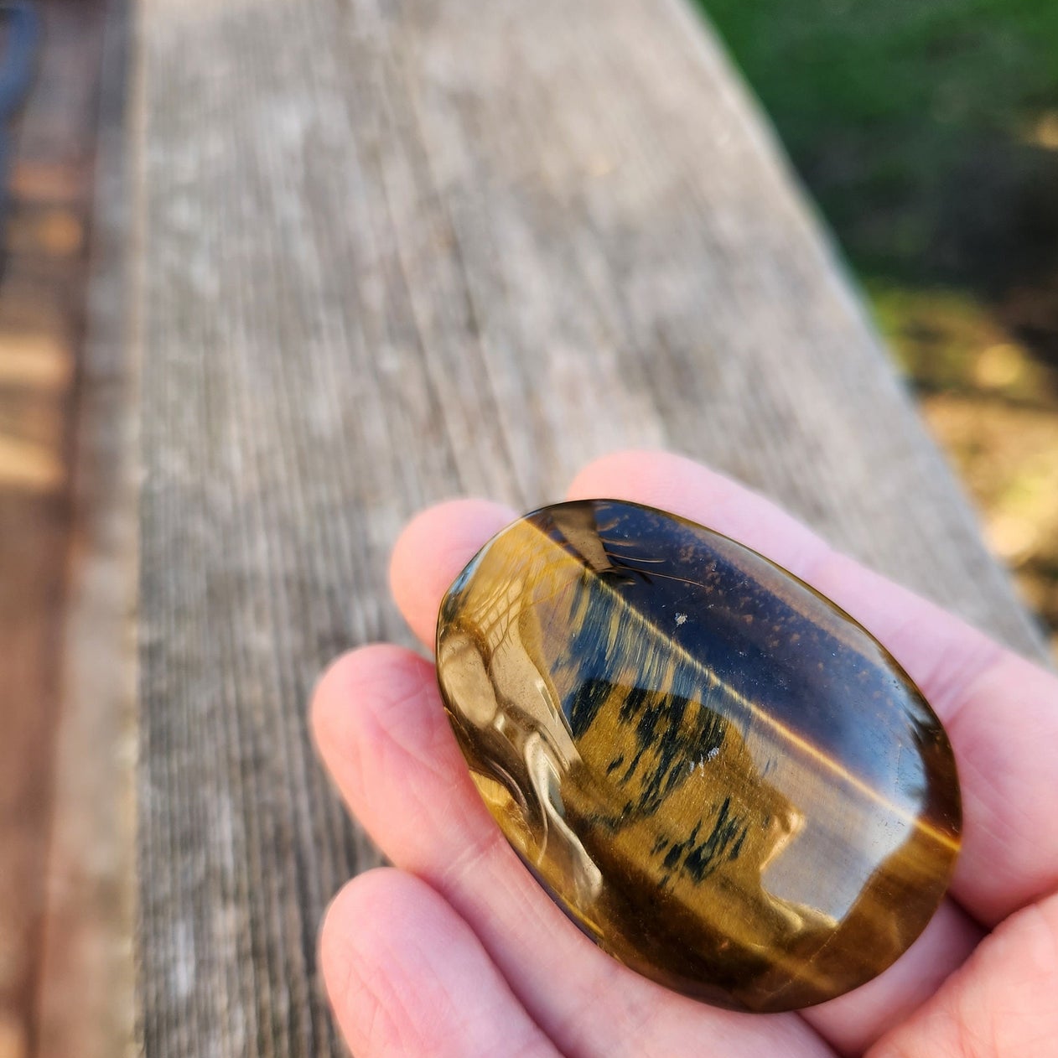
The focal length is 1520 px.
depth order the spot at pixel column 958, row 559 vs the spot at pixel column 962, row 1053 - farther: The spot at pixel column 958, row 559.
depth order the spot at pixel column 1003, row 679 vs the spot at pixel column 2, row 779 - farther: The spot at pixel column 2, row 779.
camera range to the polished stone @ column 698, row 756: 14 centimeters.
est. distance the polished stone @ column 698, row 756 to the spot at pixel column 962, row 1053: 4 centimeters.
